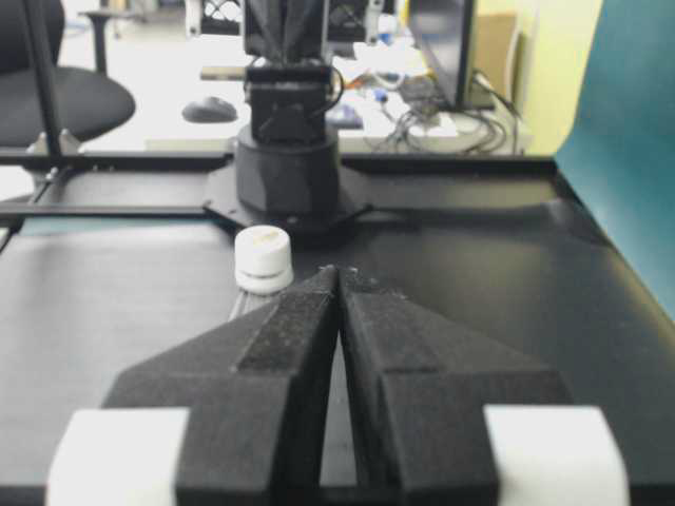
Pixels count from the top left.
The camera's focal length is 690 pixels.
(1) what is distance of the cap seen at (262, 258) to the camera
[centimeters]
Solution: 38.1 centimeters
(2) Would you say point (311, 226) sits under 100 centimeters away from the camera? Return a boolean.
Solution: True
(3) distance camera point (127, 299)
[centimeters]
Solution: 69.7 centimeters
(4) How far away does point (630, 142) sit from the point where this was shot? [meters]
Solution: 0.758 meters
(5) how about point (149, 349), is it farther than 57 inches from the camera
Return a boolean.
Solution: False
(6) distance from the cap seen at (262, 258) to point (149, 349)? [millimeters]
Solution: 288 millimeters
